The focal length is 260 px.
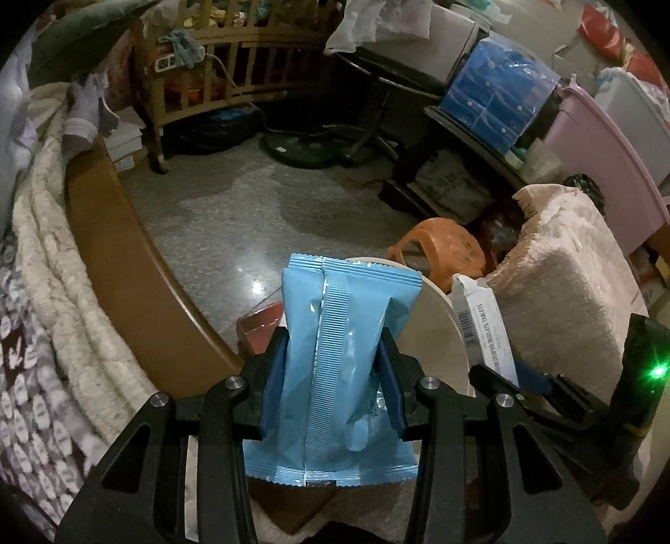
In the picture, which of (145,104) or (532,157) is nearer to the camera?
(532,157)

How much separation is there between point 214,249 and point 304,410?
69.4 cm

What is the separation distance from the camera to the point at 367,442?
3.76 inches

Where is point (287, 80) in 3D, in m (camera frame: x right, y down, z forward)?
(-0.190, -0.838, 0.880)

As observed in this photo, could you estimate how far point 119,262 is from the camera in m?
0.160

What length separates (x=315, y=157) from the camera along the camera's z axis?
0.995 metres

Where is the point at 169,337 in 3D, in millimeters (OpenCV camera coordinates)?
(-110, 43, 147)

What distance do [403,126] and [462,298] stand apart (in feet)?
3.900

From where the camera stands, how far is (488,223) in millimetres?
806

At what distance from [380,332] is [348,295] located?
0.021 m

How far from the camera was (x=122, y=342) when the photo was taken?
0.117 metres

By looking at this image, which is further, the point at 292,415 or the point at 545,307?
the point at 545,307

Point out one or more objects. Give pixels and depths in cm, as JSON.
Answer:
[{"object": "blue wrapper", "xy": [339, 356], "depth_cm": 10.0}]

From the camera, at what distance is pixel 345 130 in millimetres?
1118

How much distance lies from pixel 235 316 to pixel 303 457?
0.581m

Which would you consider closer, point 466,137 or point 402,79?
point 466,137

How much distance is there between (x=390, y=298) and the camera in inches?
4.53

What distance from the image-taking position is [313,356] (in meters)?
0.100
